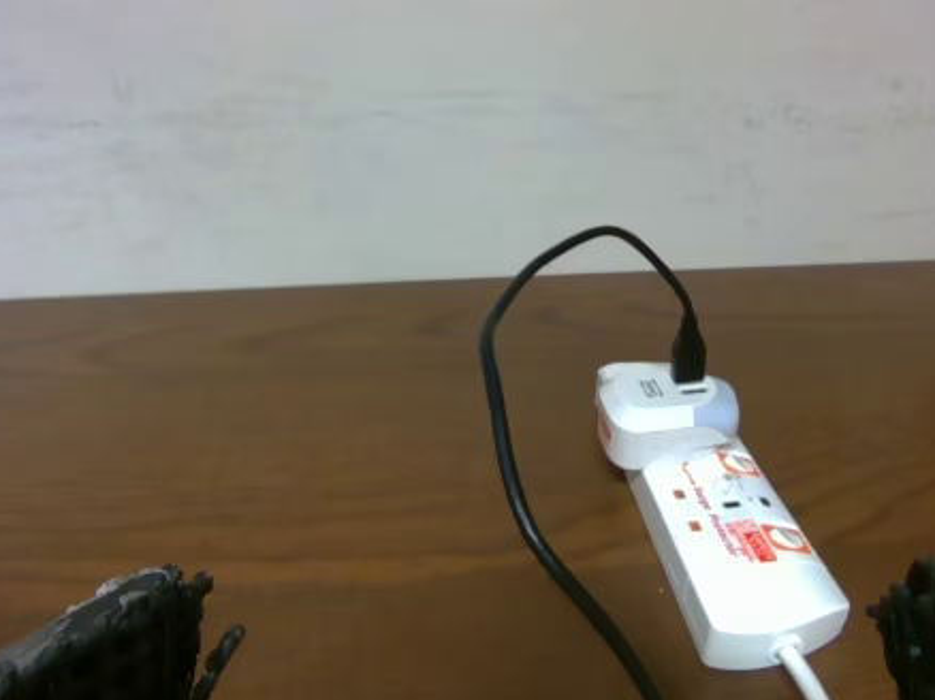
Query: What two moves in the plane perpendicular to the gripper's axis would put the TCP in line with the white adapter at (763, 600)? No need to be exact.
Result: The gripper should go 4 in to the right and 5 in down.
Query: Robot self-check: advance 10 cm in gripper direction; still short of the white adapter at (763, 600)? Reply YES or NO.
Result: YES.
